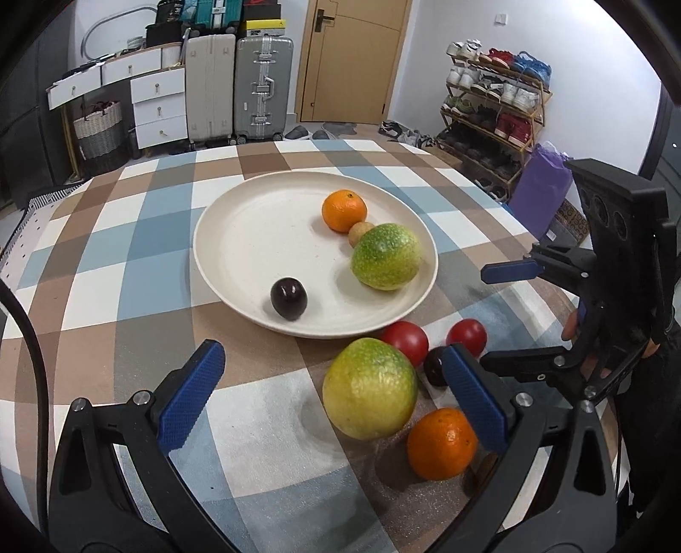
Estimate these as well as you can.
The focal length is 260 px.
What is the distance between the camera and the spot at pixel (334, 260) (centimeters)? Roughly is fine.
The camera is 22 centimeters from the spot at pixel (334, 260).
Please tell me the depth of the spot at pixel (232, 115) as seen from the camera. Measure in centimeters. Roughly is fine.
Estimated at 137 centimeters.
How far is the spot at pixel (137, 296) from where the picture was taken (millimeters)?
Its depth is about 161 millimeters.
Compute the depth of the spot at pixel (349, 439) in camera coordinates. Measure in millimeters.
122 millimeters or so.
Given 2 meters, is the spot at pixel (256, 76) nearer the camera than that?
yes
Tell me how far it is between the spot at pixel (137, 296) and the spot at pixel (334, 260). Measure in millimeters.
roughly 165 millimeters
